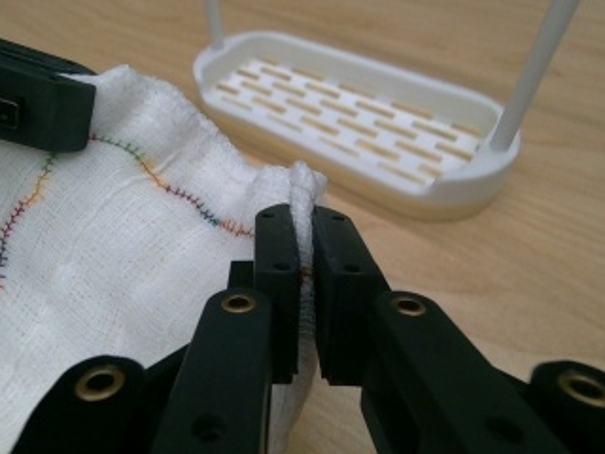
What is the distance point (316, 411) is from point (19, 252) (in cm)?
10.3

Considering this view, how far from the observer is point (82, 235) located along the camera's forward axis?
0.109 meters

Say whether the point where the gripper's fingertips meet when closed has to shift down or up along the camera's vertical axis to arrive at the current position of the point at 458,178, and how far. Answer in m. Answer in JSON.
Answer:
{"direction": "up", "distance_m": 0.025}

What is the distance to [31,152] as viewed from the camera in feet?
0.378

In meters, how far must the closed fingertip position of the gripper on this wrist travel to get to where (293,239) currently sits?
0.025

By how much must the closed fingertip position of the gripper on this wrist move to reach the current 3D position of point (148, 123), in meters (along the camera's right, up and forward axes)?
(-0.047, 0.039, 0.013)

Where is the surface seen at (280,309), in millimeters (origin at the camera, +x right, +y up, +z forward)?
(-4, -15, 76)

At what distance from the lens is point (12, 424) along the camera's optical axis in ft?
0.299

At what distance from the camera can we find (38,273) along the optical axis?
10.9 centimetres

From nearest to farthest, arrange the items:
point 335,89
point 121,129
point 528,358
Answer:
1. point 121,129
2. point 528,358
3. point 335,89

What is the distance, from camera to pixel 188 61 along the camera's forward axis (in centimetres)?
27.4

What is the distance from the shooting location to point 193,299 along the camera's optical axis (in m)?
0.098

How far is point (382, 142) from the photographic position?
197mm

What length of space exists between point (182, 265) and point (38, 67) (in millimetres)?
67

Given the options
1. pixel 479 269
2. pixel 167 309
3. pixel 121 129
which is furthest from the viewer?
pixel 479 269

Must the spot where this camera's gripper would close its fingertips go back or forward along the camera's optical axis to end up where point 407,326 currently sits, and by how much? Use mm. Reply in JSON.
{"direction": "back", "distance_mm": 47}

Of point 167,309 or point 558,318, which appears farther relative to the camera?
point 558,318

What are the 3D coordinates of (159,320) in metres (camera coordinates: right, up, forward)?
(-0.034, -0.023, 0.096)

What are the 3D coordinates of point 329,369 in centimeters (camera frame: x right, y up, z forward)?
(0.5, -2.7, 7.9)

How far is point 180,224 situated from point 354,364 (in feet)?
0.193

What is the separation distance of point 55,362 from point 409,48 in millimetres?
268

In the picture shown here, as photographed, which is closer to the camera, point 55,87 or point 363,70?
point 55,87

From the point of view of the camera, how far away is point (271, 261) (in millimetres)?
78

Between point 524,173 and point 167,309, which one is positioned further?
point 524,173

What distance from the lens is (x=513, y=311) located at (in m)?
0.156

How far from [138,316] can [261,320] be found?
1.85 inches

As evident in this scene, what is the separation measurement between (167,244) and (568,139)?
0.678 ft
